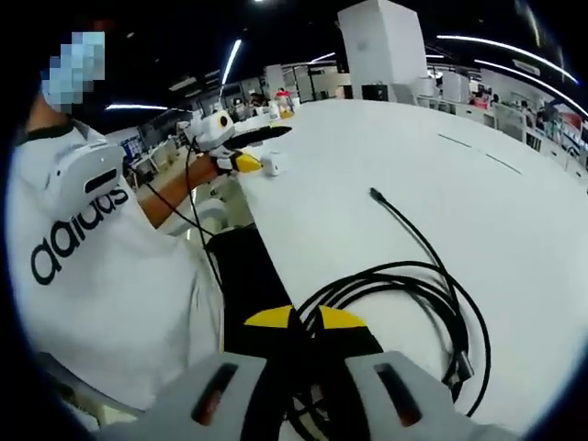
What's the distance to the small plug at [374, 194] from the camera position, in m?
0.263m

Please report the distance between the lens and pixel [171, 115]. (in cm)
442.6cm

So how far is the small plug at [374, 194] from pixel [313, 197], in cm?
9.0cm

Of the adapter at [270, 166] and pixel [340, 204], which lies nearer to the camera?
pixel [340, 204]

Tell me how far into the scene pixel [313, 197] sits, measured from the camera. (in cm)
29.1cm

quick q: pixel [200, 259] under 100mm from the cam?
no

